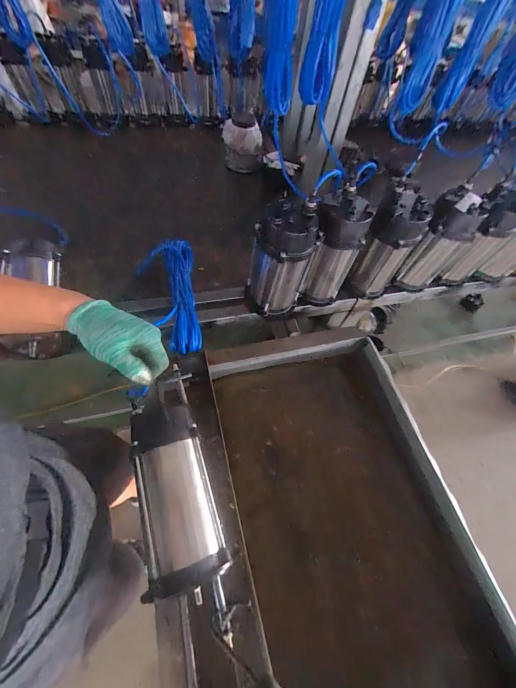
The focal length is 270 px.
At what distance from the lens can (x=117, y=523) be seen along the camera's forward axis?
104.0 centimetres

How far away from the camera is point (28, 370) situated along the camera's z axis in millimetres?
1016

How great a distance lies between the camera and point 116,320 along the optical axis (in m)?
0.352

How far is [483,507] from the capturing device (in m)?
1.272

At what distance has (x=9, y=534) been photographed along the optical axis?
0.811 ft

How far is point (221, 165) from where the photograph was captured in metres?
1.086

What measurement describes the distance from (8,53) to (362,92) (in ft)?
4.068

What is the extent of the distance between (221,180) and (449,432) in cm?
163.9

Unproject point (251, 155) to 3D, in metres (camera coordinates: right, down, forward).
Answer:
(-0.024, -0.721, 1.043)

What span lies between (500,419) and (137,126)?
226.0 centimetres

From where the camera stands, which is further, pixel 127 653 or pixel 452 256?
pixel 127 653

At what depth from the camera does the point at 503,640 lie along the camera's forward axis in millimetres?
490

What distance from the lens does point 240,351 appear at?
2.176 feet

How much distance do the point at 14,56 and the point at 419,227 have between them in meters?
1.179

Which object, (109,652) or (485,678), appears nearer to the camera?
(485,678)

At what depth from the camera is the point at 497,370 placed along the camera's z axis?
162.7cm

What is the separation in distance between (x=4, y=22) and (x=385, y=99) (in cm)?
133.0

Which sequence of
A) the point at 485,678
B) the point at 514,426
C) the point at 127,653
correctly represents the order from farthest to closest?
1. the point at 514,426
2. the point at 127,653
3. the point at 485,678

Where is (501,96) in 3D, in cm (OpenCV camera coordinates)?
(65.6, -66.7, 73.2)

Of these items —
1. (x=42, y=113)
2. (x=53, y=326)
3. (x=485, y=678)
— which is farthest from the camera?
(x=42, y=113)

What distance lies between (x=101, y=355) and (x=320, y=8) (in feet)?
2.524

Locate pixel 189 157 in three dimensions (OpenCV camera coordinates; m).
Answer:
(-0.272, -0.740, 1.082)

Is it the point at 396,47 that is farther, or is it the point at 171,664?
the point at 396,47
